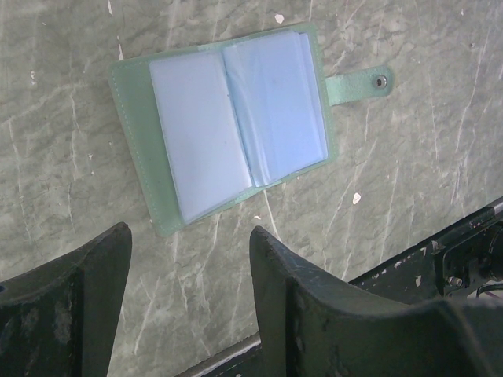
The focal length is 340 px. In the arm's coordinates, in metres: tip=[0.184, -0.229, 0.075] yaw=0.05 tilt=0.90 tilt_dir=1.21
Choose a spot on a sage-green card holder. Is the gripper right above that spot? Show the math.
Sage-green card holder: pixel (225, 102)
Where the gripper would land: (145, 211)
Gap right in the image ≈ 0.045 m
Gap up in the image ≈ 0.067 m
Image right, in the arm's axes = (cos(yaw), sin(yaw)) = (cos(0.05), sin(0.05)) = (0.999, 0.050)
Image up, in the arm's axes = (-sin(yaw), cos(yaw)) = (-0.050, 0.999)
Move = gap right · image right + gap up · image up = 0.045 · (0.999, 0.050) + 0.067 · (-0.050, 0.999) = (0.042, 0.069) m
New position = tip + move = (0.184, -0.229) + (0.042, 0.069) = (0.226, -0.160) m
Length of the move = √(0.042² + 0.069²) = 0.081 m
Lined up (within 0.02 m)? 0.081 ≥ 0.02, so no
